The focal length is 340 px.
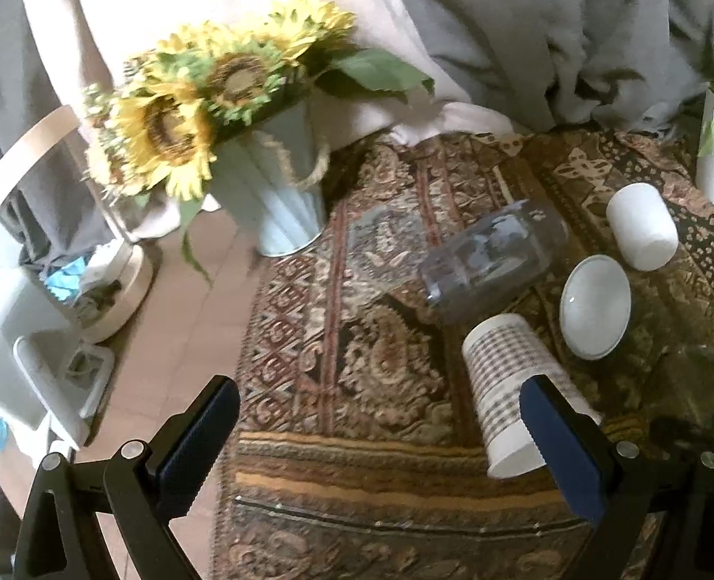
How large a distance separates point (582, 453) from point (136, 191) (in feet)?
1.049

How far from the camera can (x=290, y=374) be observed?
0.290 m

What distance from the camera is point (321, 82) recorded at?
1.175ft

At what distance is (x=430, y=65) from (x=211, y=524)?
54.3cm

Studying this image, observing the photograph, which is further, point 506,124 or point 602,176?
point 506,124

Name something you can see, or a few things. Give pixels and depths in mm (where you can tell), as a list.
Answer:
- checked paper cup (511, 392): 172 mm
- clear printed glass (488, 259)
- cloth (383, 486): 210 mm
- sunflower bucket (267, 197): 323 mm
- white cup (641, 225): 225 mm

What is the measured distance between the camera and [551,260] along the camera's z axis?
0.830ft

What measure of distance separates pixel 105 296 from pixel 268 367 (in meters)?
0.307

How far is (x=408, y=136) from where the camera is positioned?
44.1 centimetres

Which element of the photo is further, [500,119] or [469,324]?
[500,119]

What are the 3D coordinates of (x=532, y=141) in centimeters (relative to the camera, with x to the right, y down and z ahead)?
(23.2, -19.8, 38.1)

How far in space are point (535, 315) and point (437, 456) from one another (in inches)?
5.62

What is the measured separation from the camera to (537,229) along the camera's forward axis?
238mm

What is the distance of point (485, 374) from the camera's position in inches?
7.69

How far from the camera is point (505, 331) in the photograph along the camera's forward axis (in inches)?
8.06

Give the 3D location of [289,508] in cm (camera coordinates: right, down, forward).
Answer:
(-5.2, 16.2, 21.2)

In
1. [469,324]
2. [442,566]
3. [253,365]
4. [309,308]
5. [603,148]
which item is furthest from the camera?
[603,148]

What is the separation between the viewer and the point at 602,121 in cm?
35.2
